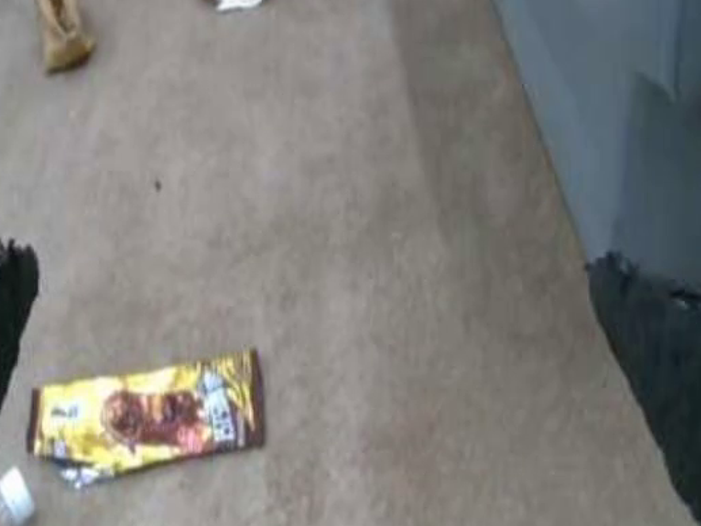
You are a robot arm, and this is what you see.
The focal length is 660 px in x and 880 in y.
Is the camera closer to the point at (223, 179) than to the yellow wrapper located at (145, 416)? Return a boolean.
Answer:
False
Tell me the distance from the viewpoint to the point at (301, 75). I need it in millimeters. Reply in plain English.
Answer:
The camera sees the point at (301, 75) at a depth of 835mm.
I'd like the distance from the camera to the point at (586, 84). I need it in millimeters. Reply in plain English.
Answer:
From the lens, the point at (586, 84) is about 516mm away.
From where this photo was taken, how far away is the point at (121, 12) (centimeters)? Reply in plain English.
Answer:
From the lens, the point at (121, 12) is about 102.3cm away.
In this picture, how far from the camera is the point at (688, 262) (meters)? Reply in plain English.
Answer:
From where the picture was taken, the point at (688, 262) is about 0.542m away.
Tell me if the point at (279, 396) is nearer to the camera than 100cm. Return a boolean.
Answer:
True
